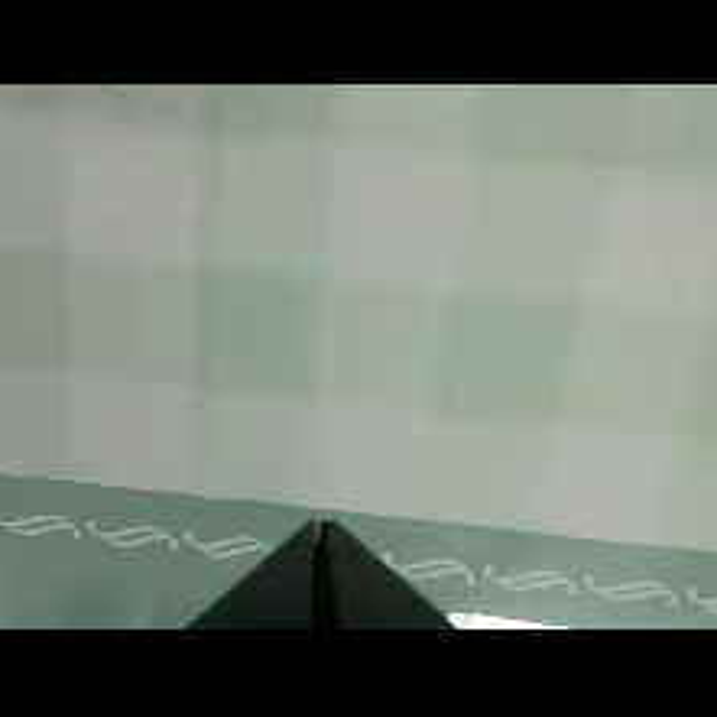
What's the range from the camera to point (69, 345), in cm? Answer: 25 cm
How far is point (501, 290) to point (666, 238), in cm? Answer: 5 cm
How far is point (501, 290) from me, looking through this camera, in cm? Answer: 24 cm
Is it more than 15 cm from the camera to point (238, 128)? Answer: yes
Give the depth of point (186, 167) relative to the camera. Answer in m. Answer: 0.23 m
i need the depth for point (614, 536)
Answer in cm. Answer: 27 cm
